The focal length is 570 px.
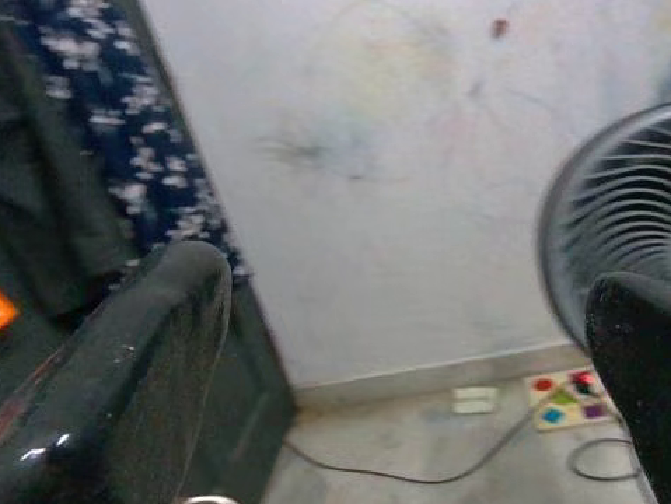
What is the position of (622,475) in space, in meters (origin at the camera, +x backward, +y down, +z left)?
(-1.031, 0.419, -0.536)

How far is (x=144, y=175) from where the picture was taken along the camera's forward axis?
1024mm

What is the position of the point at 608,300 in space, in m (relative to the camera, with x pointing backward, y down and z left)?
(-0.095, 0.008, -0.047)

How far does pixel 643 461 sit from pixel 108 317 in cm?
7.8

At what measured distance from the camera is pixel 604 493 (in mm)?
1009

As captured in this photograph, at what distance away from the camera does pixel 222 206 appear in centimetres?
137.9

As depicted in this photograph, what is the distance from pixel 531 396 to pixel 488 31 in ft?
2.674

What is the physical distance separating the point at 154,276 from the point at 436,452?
4.136ft

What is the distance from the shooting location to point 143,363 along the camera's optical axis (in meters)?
0.066

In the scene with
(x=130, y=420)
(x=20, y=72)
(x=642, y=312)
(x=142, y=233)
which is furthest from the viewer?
(x=142, y=233)

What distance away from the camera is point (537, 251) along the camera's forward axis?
0.513m

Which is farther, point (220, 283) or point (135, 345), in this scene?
point (220, 283)

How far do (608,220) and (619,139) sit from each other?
0.233 ft

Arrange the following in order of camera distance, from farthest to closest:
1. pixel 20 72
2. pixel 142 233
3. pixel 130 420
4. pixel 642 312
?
pixel 142 233
pixel 20 72
pixel 642 312
pixel 130 420

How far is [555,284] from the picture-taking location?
1.655 feet

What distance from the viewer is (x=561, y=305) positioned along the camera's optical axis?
0.509 meters

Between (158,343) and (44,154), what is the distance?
33.53 inches

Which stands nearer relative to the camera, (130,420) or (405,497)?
(130,420)

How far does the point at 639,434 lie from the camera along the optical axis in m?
0.084

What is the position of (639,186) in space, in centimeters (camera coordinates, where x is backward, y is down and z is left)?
(-47.7, -5.7, -26.4)

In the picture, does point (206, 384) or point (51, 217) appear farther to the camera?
point (51, 217)

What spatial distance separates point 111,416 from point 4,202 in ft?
2.858

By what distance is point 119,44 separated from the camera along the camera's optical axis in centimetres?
100.1
